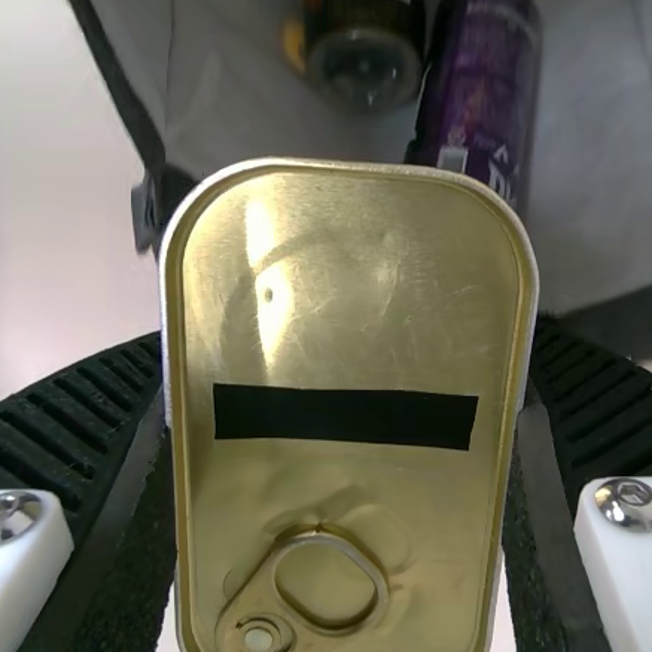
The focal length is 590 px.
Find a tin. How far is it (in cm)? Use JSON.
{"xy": [349, 280], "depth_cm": 9.0}
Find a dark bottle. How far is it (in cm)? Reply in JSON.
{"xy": [365, 26], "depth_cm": 27.7}
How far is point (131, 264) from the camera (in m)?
0.30
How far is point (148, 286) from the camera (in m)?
0.29
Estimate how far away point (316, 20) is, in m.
0.28
